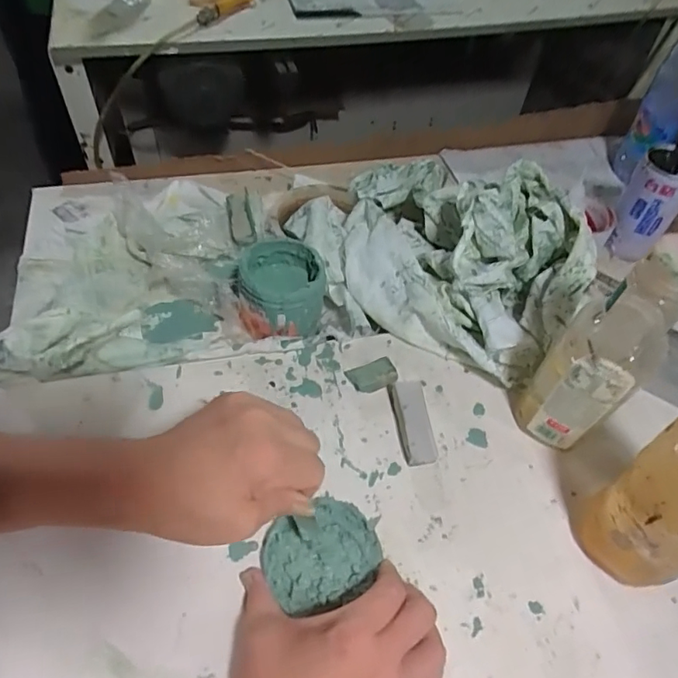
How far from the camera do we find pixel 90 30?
0.881 metres

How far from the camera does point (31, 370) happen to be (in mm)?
446

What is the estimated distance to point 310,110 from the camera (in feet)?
4.688

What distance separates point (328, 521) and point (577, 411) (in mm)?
211

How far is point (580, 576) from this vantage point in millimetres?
391

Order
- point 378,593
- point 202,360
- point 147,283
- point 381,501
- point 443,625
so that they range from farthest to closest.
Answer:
point 147,283, point 202,360, point 381,501, point 443,625, point 378,593

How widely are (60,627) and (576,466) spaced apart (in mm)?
408

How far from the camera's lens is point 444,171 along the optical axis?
0.611 metres

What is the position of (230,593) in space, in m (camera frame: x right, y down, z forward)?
(-0.076, 0.179, 0.368)

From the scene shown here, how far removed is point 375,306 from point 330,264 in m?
0.066

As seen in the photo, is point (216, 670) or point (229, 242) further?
point (229, 242)

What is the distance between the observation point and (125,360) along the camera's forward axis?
0.470 m

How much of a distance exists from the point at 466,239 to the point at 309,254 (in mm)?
151

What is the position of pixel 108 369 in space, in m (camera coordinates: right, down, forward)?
(-0.207, 0.027, 0.467)

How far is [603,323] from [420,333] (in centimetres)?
17.8

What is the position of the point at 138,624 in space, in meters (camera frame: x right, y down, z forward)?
(-0.134, 0.192, 0.349)

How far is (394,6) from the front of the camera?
3.538ft

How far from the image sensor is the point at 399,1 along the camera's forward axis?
1.071 meters

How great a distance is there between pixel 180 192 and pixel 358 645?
1.795ft

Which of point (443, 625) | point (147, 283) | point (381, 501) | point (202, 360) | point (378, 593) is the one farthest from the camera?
point (147, 283)

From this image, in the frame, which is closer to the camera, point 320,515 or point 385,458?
point 320,515

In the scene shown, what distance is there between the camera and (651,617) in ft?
1.237

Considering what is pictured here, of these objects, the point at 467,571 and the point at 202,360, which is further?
the point at 202,360
